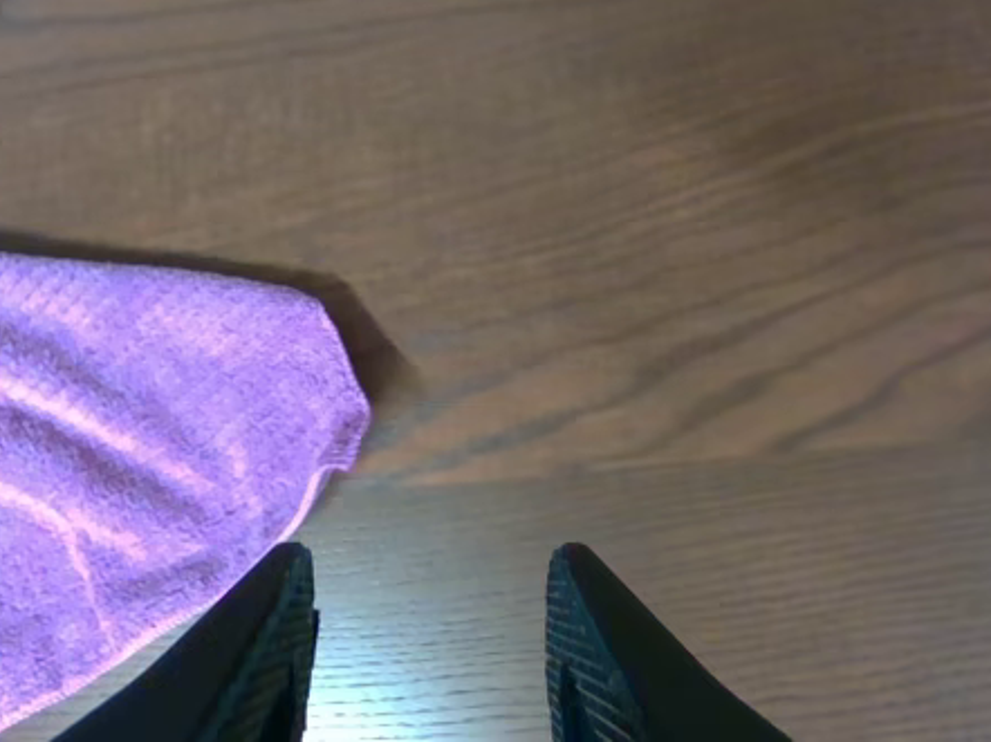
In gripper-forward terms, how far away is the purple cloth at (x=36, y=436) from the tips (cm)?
approximately 18.1 cm
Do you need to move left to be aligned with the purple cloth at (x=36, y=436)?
yes
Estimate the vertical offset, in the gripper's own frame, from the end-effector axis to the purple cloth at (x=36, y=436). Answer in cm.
down 9.0 cm
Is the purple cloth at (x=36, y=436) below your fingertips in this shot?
no
